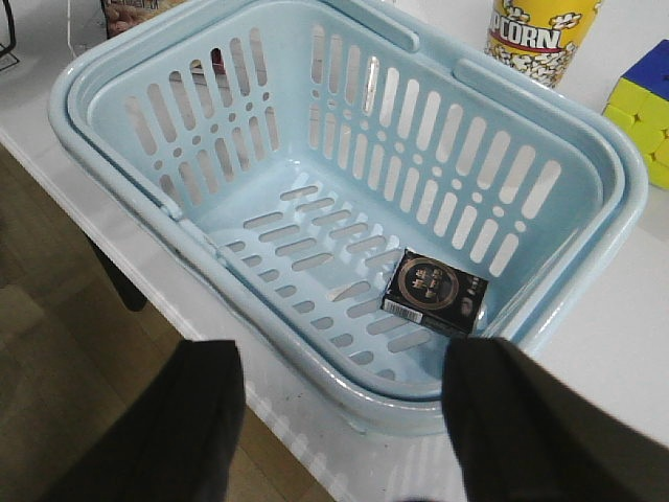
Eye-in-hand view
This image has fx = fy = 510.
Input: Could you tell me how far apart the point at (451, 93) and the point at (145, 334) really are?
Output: About 110.2 cm.
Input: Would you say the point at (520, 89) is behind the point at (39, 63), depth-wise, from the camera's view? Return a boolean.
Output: false
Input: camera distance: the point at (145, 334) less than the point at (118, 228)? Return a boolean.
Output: false
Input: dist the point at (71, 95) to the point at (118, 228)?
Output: approx 18.6 cm
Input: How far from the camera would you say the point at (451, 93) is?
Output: Roughly 35.1 cm from the viewpoint.
